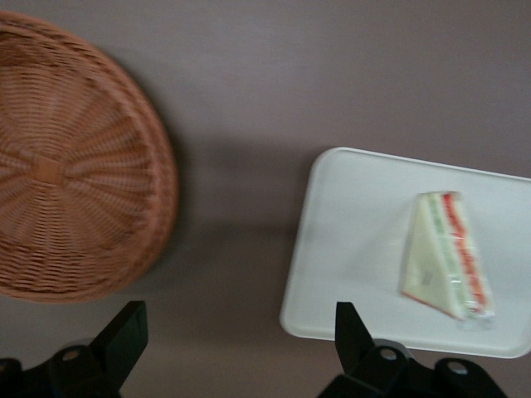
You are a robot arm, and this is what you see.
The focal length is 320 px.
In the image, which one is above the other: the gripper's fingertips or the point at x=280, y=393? the gripper's fingertips
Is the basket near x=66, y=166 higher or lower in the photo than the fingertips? higher
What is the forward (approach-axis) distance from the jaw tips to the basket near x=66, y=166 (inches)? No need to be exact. 8
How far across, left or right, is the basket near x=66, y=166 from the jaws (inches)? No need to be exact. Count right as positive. -8
